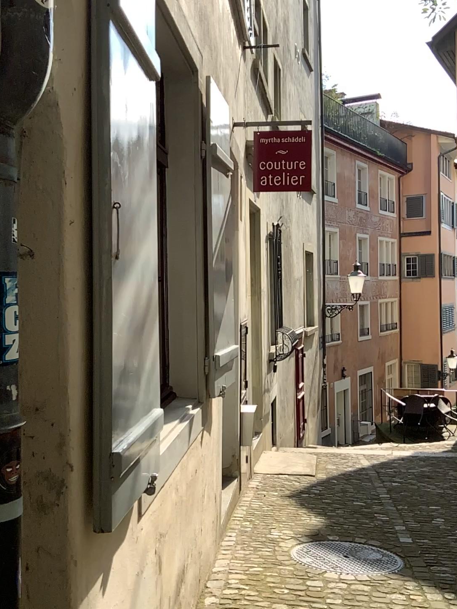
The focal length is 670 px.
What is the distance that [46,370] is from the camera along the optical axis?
1.62 meters

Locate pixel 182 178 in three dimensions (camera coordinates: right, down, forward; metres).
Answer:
(-0.24, -0.66, 3.51)

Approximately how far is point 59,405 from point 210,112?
7.98ft

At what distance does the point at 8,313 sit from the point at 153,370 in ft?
3.14

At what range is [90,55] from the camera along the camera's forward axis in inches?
65.5

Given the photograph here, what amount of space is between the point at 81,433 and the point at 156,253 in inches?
43.8

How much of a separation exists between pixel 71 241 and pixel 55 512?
66cm

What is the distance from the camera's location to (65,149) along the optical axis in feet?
5.34

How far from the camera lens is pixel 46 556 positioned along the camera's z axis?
5.39ft

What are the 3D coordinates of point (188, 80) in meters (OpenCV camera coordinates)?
(-0.21, -1.18, 3.52)

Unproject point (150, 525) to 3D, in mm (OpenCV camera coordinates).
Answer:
(-269, 760, 2328)

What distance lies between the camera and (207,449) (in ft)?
12.2

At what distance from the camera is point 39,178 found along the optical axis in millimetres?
1586

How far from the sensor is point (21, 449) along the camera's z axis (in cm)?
156

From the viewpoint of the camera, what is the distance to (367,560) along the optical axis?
4112 millimetres

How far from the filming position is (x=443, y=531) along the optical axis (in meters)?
4.72

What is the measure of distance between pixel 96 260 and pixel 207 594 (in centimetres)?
250
